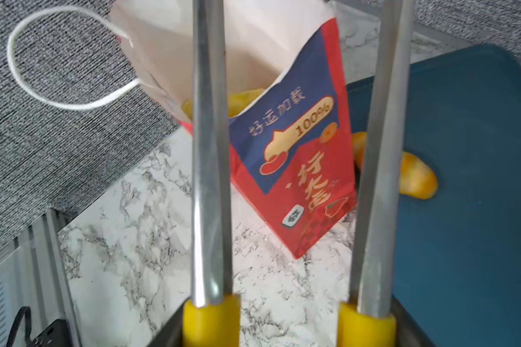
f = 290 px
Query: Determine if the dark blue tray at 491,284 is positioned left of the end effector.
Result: no
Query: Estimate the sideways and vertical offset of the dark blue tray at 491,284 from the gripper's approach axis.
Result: 21.0 centimeters right; 16.7 centimeters down
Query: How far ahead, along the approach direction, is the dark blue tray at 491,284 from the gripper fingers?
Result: about 15.2 centimeters
